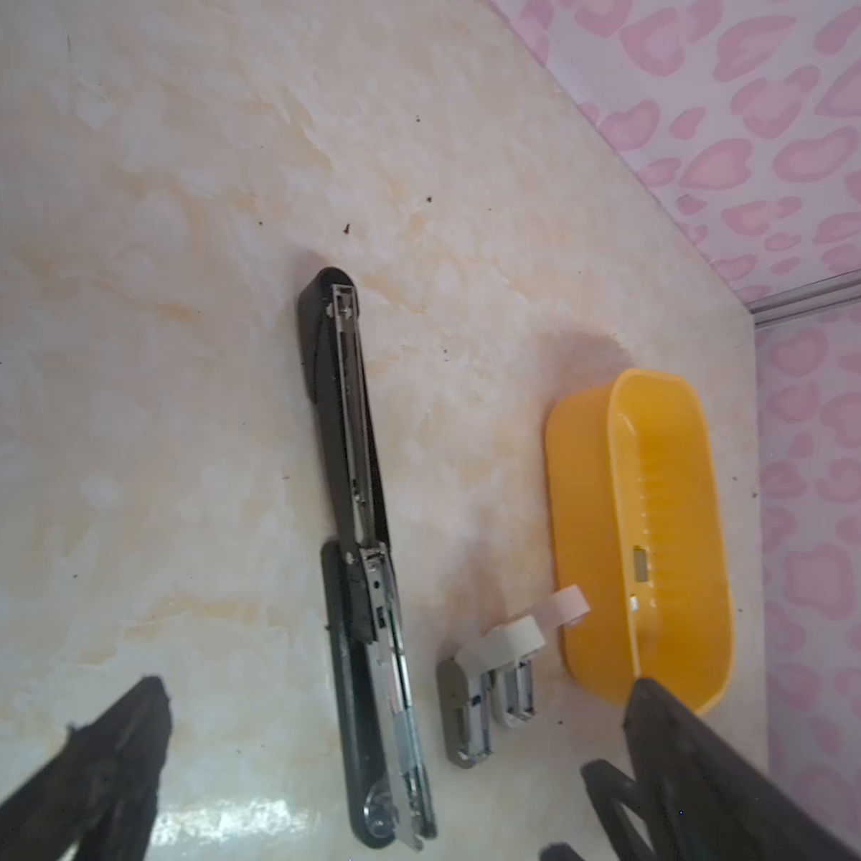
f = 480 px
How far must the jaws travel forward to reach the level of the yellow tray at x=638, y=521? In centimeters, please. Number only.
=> 30.7
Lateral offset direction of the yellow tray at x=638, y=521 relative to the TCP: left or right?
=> right
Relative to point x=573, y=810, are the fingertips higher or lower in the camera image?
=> higher
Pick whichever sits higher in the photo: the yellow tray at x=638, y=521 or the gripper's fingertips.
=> the yellow tray at x=638, y=521
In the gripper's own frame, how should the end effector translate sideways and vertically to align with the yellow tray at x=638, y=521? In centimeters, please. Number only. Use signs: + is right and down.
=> (23.8, 19.0)
